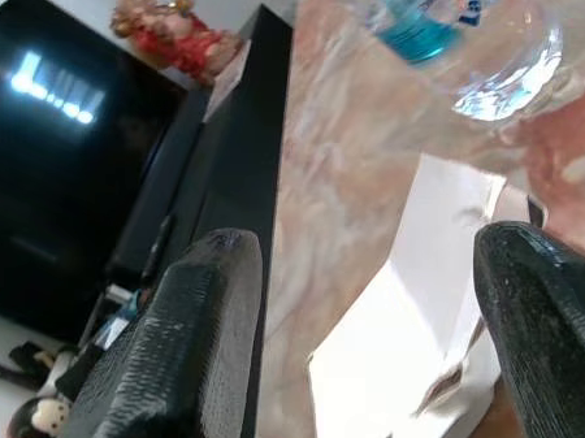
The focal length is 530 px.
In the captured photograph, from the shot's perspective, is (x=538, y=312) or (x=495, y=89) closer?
(x=538, y=312)

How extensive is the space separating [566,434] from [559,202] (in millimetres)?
124

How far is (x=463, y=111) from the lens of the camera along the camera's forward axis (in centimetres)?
21.3

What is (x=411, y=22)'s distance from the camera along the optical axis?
185mm

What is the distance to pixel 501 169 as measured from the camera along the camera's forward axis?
203mm

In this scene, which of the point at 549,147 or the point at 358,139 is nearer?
the point at 549,147

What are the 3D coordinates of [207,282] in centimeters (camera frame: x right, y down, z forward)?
(-1.2, 0.9, 7.3)

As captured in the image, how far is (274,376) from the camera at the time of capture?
10.83 inches

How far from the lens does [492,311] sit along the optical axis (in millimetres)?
95

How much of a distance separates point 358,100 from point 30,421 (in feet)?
3.152

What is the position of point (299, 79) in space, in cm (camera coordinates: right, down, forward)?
(0.7, -13.4, 50.1)

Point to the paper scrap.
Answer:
[408,322]

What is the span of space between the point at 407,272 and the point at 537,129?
7.6cm

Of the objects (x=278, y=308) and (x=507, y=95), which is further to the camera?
(x=278, y=308)

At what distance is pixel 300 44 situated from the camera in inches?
21.96

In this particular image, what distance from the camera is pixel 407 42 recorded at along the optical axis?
0.190 m

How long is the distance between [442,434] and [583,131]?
0.115 metres

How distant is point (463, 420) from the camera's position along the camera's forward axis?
5.76 inches
